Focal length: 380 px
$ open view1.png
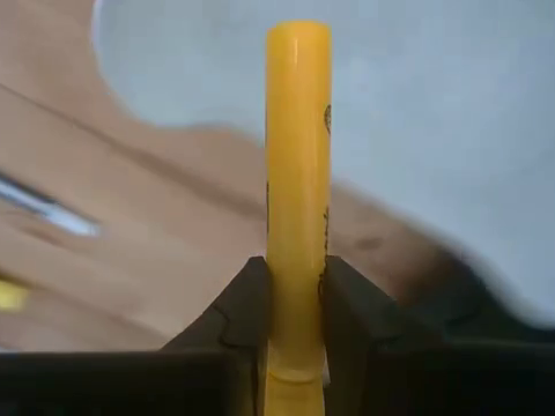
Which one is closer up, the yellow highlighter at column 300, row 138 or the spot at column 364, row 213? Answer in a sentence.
Of the spot at column 364, row 213 and the yellow highlighter at column 300, row 138, the one nearer the lens is the yellow highlighter at column 300, row 138.
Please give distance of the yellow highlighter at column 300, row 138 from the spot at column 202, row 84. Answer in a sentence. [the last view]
A straight line from the yellow highlighter at column 300, row 138 to the spot at column 202, row 84 would be 10 cm long.
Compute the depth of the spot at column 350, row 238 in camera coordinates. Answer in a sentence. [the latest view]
The camera is separated from the spot at column 350, row 238 by 22 cm.
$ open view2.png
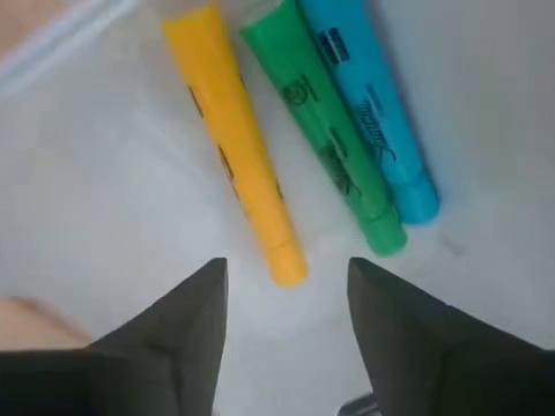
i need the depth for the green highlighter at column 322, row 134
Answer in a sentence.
From where the picture was taken, the green highlighter at column 322, row 134 is about 14 cm away.
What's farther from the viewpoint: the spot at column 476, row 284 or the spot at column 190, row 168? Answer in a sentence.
Comparing the spot at column 190, row 168 and the spot at column 476, row 284, the more distant object is the spot at column 476, row 284.
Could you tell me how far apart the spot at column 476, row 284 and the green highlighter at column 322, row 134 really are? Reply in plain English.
Straight-line distance, the spot at column 476, row 284 to the green highlighter at column 322, row 134: 15 cm.
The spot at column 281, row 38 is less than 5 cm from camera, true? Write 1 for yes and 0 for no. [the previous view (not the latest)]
0
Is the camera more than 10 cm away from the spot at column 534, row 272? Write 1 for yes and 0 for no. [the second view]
1
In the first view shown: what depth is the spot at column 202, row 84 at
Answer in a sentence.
Along the camera's viewing axis, the spot at column 202, row 84 is 18 cm out.
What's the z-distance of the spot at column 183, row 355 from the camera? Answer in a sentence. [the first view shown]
The spot at column 183, row 355 sits 4 cm from the camera.
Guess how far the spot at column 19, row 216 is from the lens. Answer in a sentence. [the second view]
The spot at column 19, row 216 is at a depth of 15 cm.
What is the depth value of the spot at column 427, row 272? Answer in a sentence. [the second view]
The camera sees the spot at column 427, row 272 at a depth of 21 cm.
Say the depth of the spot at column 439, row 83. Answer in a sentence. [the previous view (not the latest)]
In camera coordinates, the spot at column 439, row 83 has a depth of 17 cm.
